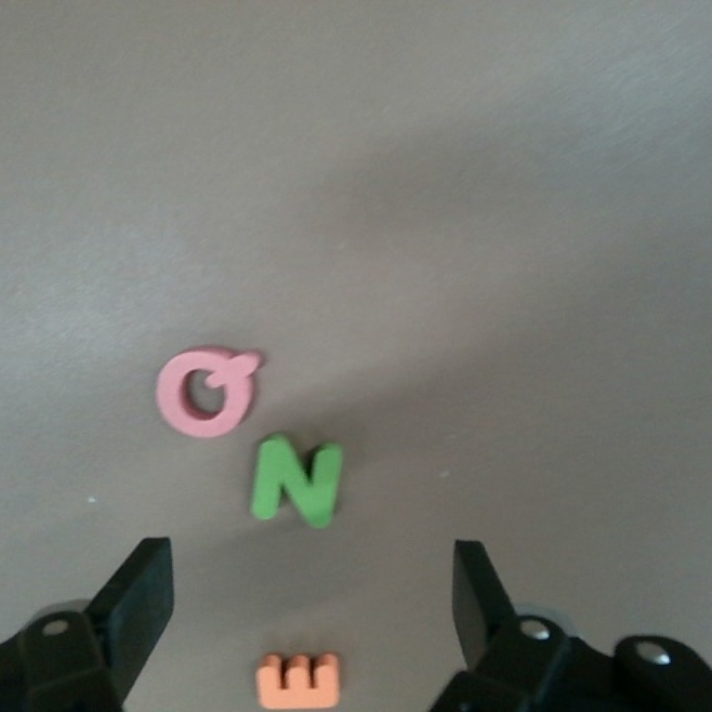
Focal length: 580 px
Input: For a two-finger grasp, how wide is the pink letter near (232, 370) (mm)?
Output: My estimate is 33 mm.
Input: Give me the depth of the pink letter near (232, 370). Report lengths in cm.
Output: 20.3 cm.
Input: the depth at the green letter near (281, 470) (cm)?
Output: Roughly 21.1 cm.
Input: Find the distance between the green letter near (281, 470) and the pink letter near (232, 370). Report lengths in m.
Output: 0.041 m or so.
